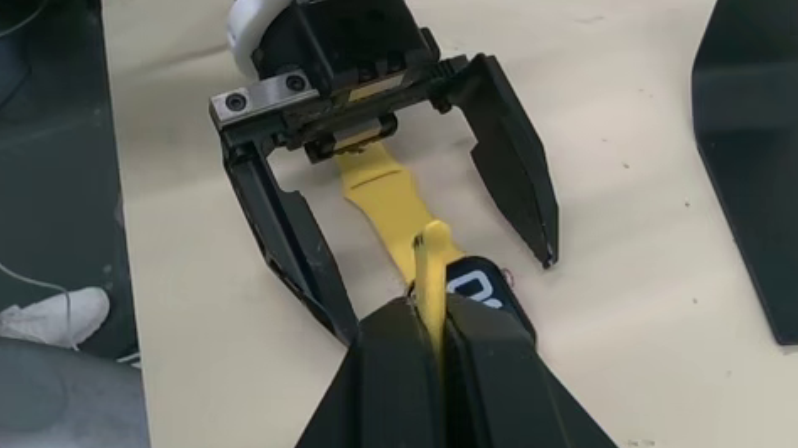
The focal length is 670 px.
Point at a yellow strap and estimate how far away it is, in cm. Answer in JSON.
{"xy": [379, 184], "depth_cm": 25.5}
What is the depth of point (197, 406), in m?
0.212
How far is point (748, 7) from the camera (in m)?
0.247
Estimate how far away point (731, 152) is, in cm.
25.2
